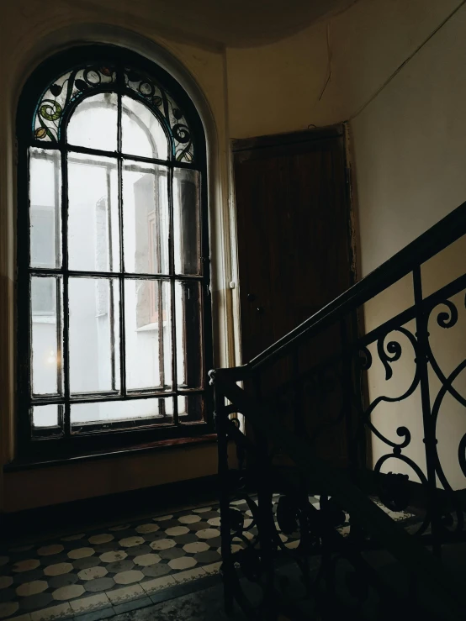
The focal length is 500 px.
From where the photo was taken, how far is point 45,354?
323cm

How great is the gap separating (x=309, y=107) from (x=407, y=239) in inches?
54.0

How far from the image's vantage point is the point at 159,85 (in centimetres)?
375

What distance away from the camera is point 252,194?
142 inches

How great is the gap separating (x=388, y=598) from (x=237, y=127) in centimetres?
330

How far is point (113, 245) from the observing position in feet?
11.4

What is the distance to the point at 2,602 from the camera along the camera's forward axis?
204 centimetres

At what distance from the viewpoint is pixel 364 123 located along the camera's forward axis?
11.4 feet

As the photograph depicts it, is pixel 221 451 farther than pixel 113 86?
No

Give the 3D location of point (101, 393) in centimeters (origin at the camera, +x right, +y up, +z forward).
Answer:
(-89, -56, 337)

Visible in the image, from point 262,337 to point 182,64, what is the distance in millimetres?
2096

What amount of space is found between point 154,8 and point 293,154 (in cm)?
141

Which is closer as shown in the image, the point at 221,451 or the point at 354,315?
the point at 221,451

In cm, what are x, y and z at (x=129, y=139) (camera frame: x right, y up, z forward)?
(-75, 124, 362)

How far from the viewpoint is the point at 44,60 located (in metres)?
3.38

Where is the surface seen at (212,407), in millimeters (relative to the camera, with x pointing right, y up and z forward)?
(-152, -712, 3686)

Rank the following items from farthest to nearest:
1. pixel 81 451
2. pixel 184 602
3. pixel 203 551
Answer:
pixel 81 451 > pixel 203 551 > pixel 184 602

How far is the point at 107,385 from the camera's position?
3396 millimetres

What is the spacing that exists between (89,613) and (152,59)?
3508mm

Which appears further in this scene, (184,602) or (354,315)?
(354,315)

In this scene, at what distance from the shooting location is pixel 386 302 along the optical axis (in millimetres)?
3230

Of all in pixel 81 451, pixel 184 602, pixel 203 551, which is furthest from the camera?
pixel 81 451

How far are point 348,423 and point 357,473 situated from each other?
0.16 m
